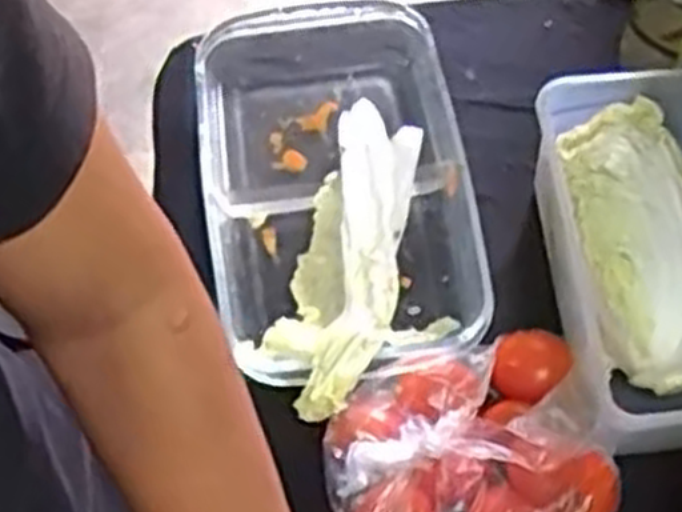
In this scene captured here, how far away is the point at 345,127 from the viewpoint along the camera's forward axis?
2.425 feet

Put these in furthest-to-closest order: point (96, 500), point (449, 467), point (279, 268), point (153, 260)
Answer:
1. point (279, 268)
2. point (449, 467)
3. point (96, 500)
4. point (153, 260)

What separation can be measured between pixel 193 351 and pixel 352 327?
0.24 m

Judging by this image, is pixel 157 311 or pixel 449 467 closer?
pixel 157 311

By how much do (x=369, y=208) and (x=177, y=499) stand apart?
1.000 feet

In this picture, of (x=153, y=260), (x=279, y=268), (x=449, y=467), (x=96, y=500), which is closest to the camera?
(x=153, y=260)

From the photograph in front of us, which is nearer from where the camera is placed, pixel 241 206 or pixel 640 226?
pixel 640 226

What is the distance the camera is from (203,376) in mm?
432

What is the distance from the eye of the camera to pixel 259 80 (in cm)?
79.9

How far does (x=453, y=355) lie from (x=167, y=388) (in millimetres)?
287

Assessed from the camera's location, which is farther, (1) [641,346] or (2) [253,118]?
(2) [253,118]

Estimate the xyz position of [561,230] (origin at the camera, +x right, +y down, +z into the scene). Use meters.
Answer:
(0.143, -0.017, 0.685)

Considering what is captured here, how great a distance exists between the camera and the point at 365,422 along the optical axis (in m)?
0.65

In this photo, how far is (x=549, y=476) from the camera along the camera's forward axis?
0.60m

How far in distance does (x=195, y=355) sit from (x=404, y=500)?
23.2cm

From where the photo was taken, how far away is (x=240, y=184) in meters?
0.75

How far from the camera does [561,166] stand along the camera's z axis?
2.207 ft

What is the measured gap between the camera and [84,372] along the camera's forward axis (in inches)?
16.67

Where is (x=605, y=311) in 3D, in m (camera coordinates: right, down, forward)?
(0.168, 0.035, 0.671)

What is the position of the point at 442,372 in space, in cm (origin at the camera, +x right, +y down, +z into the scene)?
(6.4, 7.3, 66.5)

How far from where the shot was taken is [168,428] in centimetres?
42.8

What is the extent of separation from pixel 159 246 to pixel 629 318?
1.182 ft

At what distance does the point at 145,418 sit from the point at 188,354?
31 millimetres
